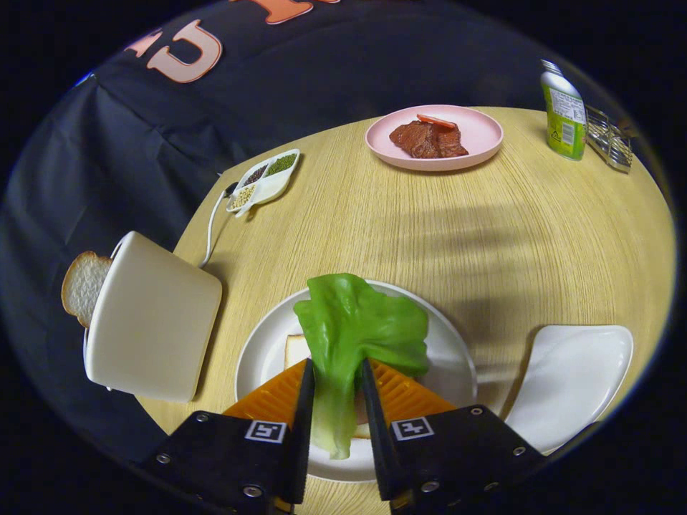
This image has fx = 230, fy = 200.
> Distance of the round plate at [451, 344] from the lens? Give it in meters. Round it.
0.14 meters
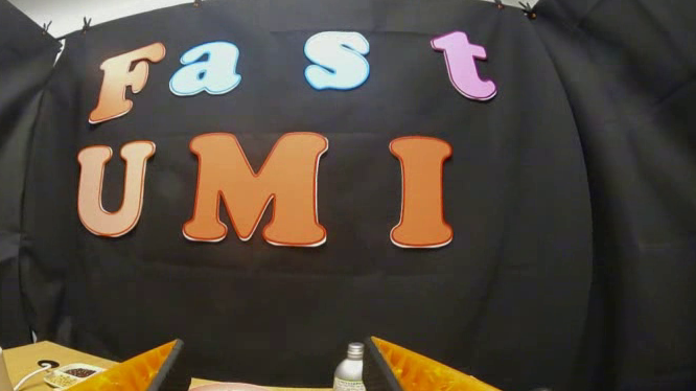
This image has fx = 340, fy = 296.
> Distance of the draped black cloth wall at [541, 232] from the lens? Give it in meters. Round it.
0.87 meters
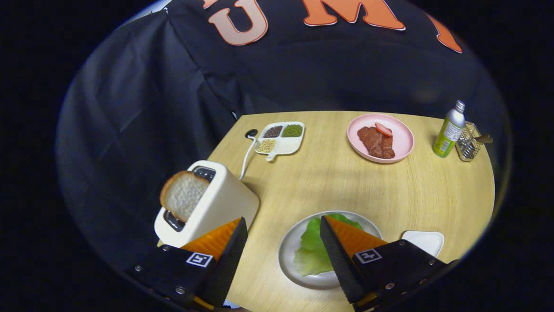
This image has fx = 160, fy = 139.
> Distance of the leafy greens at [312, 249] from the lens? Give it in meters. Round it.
0.24 meters
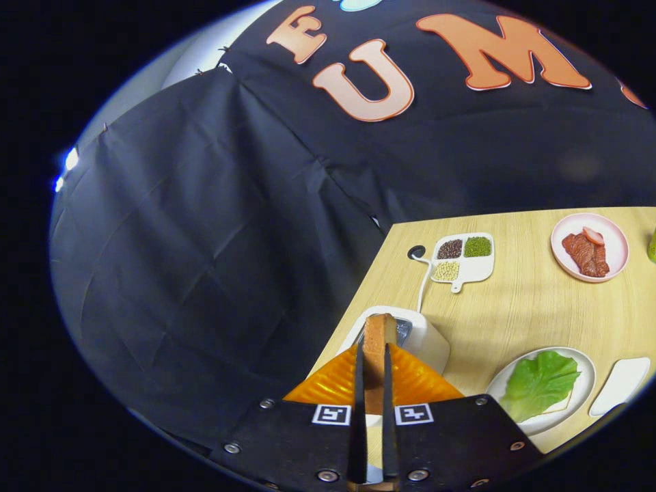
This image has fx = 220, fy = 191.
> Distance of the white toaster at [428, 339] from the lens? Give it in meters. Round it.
0.25 meters
